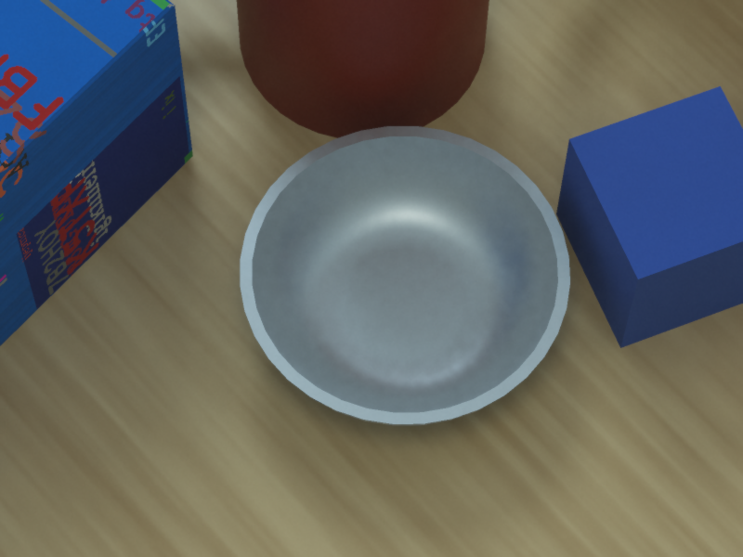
the cube at (658, 214) z-depth - 591 millimeters
camera depth of the bowl at (404, 275) - 624 millimeters
the spot at pixel (611, 173) observed depth - 595 millimeters
viewer distance to the spot at pixel (122, 156) - 605 millimeters
the spot at pixel (322, 258) distance from viewpoint - 625 millimeters
the spot at pixel (255, 49) observed depth - 632 millimeters
distance from camera to the spot at pixel (108, 195) - 613 millimeters
